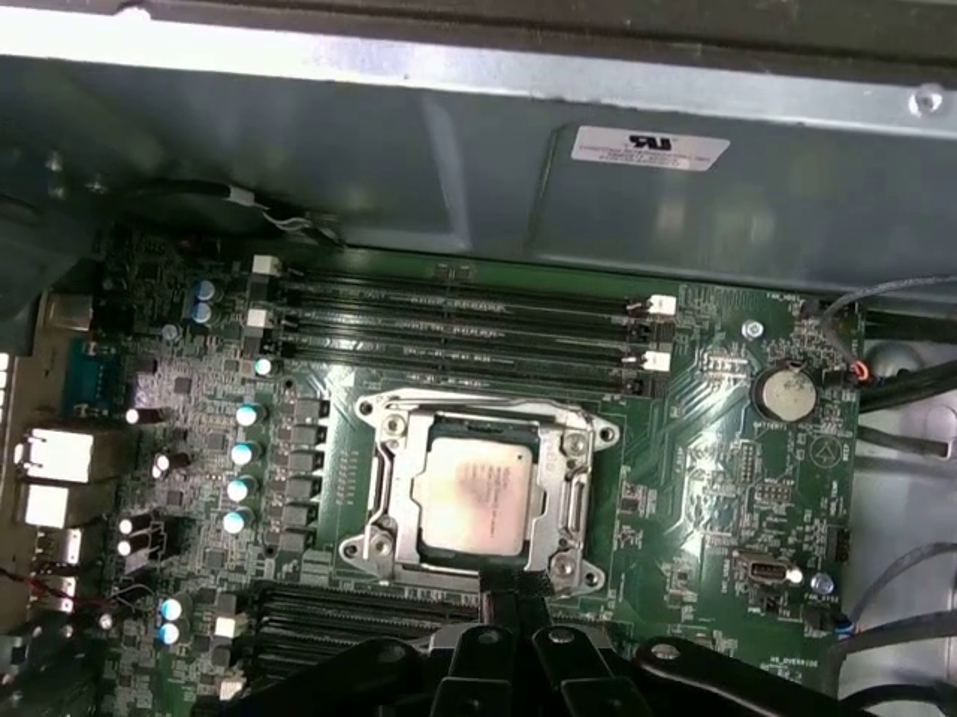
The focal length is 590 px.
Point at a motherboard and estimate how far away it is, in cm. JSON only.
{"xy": [367, 426], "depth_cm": 23.2}
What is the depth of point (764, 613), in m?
0.224
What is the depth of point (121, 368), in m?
0.235
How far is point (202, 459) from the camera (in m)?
0.233
